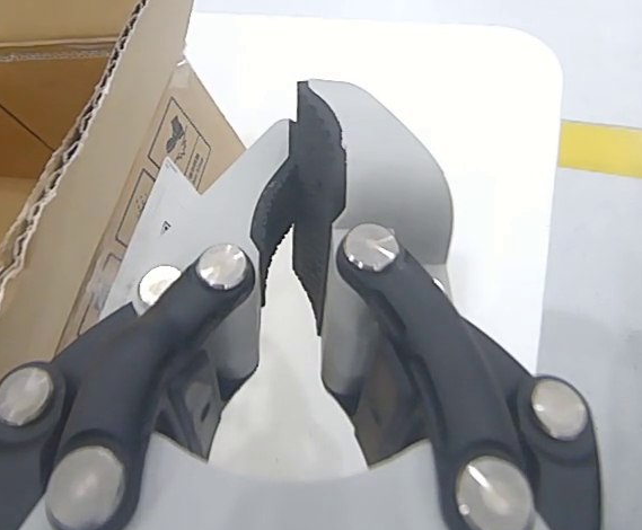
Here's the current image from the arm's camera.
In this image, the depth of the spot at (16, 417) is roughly 7 centimeters.
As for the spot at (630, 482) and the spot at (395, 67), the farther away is the spot at (630, 482).
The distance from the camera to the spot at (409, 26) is 41 centimeters.
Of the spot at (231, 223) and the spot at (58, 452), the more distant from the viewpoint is the spot at (231, 223).
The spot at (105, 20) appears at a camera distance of 24 centimeters.
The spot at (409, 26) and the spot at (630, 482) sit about 72 centimeters from each other.
